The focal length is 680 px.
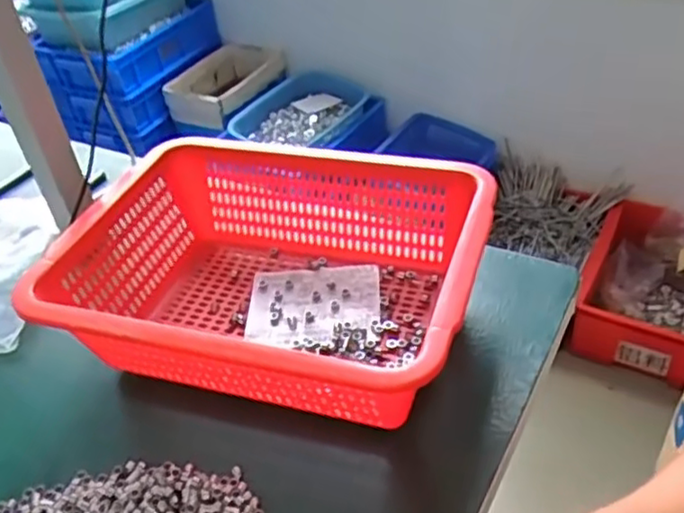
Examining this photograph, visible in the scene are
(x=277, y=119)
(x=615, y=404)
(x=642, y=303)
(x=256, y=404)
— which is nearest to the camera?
(x=256, y=404)

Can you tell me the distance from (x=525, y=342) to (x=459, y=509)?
14.6cm

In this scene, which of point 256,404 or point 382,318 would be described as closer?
point 256,404

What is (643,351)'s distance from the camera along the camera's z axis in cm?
135.9

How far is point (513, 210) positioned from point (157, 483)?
1411 millimetres

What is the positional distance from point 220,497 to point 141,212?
0.277 m

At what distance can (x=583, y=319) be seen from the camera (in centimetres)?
137.2

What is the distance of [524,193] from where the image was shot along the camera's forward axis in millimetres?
1778

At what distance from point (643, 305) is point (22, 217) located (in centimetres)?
131.7

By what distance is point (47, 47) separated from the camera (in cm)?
190.1

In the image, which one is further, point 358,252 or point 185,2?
point 185,2

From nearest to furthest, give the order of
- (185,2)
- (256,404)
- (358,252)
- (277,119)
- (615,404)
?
1. (256,404)
2. (358,252)
3. (615,404)
4. (277,119)
5. (185,2)

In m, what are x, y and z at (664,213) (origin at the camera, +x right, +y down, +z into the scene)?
(0.783, -0.104, 1.617)

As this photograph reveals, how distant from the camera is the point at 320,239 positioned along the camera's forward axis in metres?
0.610

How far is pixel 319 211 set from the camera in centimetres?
59.3

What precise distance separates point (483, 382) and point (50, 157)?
1.381 ft

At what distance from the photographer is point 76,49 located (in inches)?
73.96

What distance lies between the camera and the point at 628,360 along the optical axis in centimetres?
139.3

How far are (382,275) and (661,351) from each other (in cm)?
97.8

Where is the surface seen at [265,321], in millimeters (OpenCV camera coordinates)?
(-62, 53, 557)

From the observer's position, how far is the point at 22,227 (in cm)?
69.7

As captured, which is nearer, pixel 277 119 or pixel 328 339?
pixel 328 339

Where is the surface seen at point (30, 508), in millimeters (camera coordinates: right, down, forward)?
(-203, 165, 451)
